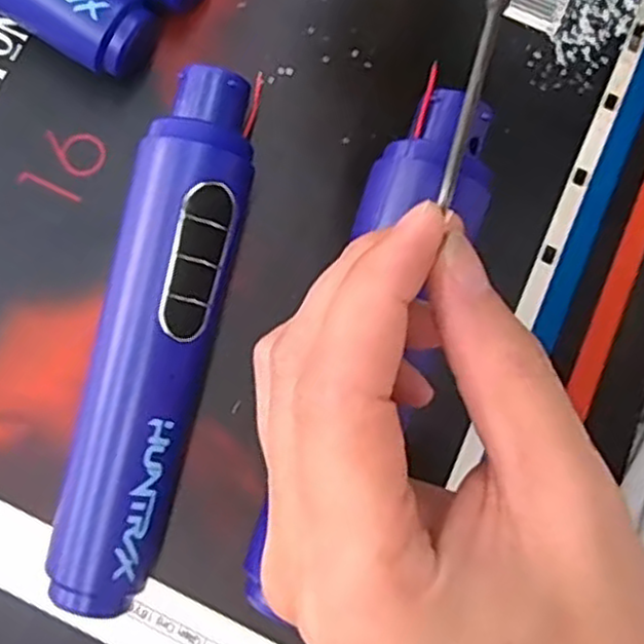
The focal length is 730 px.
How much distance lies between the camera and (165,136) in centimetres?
22.9

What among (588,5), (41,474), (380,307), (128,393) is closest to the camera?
(380,307)

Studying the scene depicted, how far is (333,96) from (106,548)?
17.6cm

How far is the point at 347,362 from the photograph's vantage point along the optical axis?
15.1 cm

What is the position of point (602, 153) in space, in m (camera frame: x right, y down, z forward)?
(0.104, -0.064, 0.283)

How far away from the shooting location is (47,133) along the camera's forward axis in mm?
259

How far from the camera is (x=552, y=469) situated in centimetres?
16.5

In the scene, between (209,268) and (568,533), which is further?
(209,268)

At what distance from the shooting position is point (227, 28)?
10.71 inches

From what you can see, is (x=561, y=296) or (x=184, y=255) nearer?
(x=184, y=255)

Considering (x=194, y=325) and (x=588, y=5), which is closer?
(x=194, y=325)

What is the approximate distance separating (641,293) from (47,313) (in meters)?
0.215

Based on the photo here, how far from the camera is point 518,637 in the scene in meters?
0.159

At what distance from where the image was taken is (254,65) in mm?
273

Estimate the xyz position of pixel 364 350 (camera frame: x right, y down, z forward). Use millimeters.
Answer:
(8, 5, 152)

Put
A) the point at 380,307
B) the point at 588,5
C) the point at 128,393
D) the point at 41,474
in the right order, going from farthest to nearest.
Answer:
the point at 588,5
the point at 41,474
the point at 128,393
the point at 380,307

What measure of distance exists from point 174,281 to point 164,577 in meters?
0.102

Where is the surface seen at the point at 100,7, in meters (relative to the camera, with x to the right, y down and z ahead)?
(-0.075, -0.107, 0.234)

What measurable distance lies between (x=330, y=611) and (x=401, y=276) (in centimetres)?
6.7

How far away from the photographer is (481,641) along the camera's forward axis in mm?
156

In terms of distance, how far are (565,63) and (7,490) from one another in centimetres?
25.7

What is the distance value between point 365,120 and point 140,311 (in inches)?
4.52

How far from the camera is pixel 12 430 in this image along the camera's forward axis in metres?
0.249
